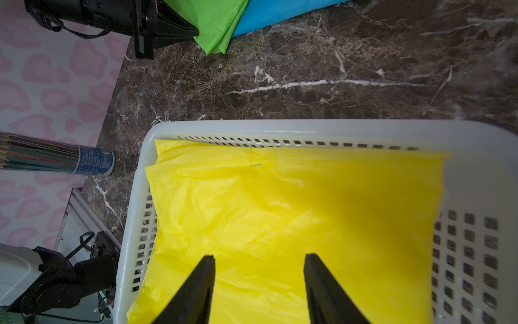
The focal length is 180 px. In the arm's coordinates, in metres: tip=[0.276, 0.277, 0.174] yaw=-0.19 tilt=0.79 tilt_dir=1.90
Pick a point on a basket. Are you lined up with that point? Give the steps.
Basket: at (280, 125)
Going straight down, the gripper lands at: (296, 240)
Offset right in the image: about -0.005 m
Offset up in the image: about 0.094 m
Image right, in the arm's axes = (cos(yaw), sin(yaw)) = (cos(-0.19), sin(-0.19)) = (0.982, -0.189)
Image up, in the arm's axes = (-sin(yaw), cos(yaw)) = (0.189, 0.982)
Move = offset right * image right + offset up * image up = -0.005 * (0.982, -0.189) + 0.094 * (0.189, 0.982) = (0.013, 0.093) m
Goal = tip + move = (0.276, 0.277) + (0.013, 0.093) = (0.289, 0.370) m
Distance to move = sqrt(0.013^2 + 0.093^2) = 0.094 m
Lined up (within 0.02 m)? 0.094 >= 0.02, so no
